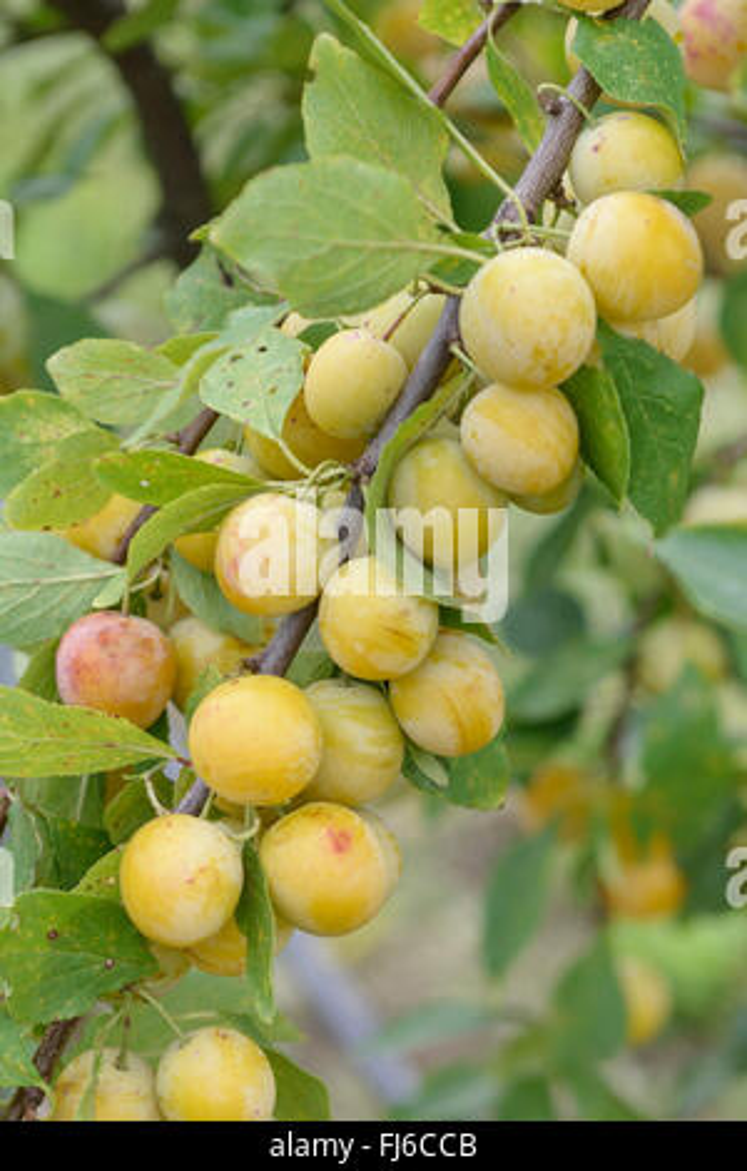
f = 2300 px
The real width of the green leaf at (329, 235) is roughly three centimetres.
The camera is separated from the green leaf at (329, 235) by forty-eight centimetres.
